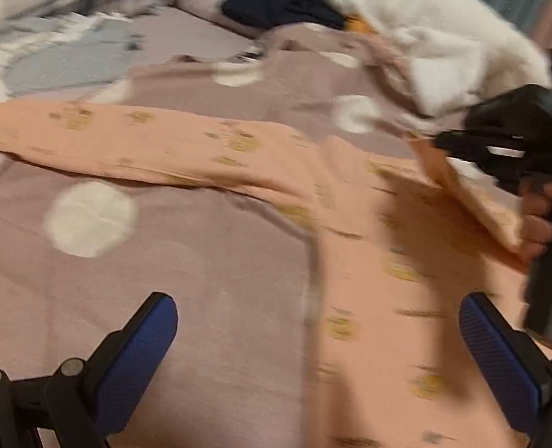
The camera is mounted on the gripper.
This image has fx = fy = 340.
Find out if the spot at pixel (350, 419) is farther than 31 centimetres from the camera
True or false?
False
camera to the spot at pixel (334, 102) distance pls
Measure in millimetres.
About 419 millimetres.
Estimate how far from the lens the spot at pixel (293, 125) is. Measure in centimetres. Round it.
38 centimetres, roughly.
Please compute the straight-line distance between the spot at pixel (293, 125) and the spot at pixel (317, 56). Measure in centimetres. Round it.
They're about 18 centimetres apart.
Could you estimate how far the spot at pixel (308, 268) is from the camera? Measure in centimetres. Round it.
Roughly 24 centimetres from the viewpoint.
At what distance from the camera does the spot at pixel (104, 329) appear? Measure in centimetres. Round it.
Its depth is about 16 centimetres.
